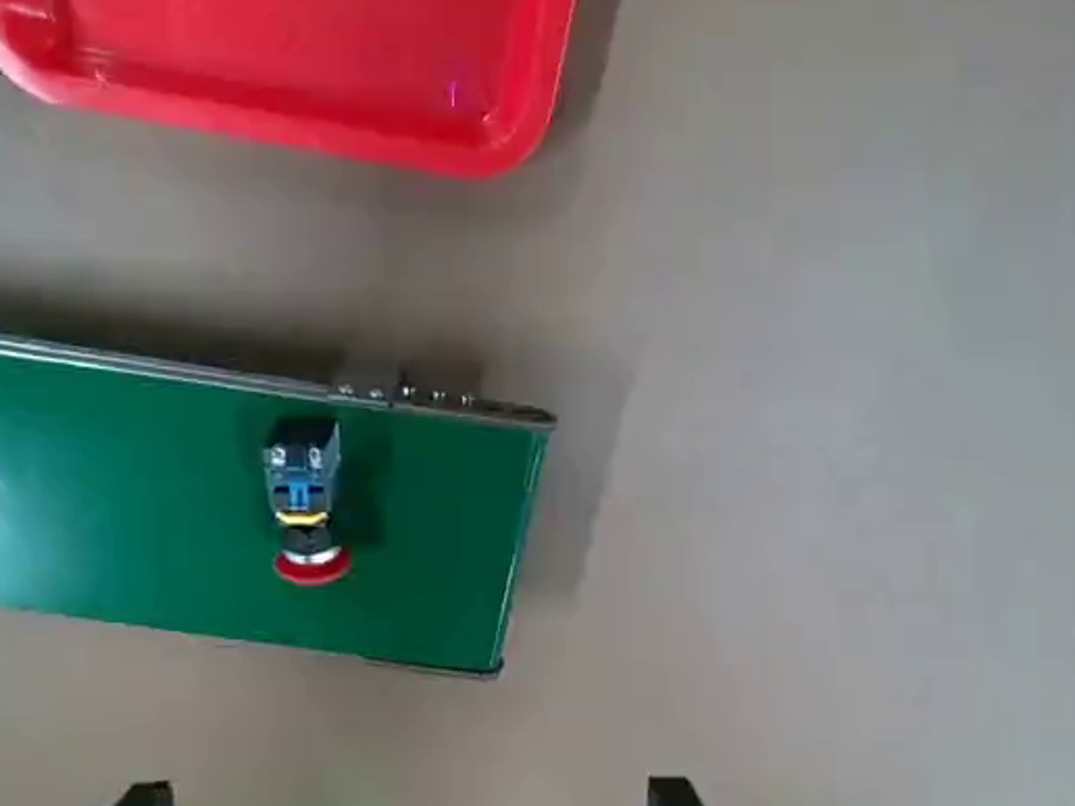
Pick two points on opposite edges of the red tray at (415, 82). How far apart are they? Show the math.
Physical span: about 24.5 cm
Edges: (21, 87), (557, 87)
Apparent span = 557 - 21 = 536 px
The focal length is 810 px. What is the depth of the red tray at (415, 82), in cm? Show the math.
Depth = focal length * physical span / apparent span = 810 * 24.5 / 536 = 37.0 cm
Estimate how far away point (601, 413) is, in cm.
46.8
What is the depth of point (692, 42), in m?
0.384
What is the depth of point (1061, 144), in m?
0.402
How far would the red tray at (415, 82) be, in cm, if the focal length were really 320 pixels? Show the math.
Depth = focal length * physical span / apparent span = 320 * 24.5 / 536 = 14.6 cm
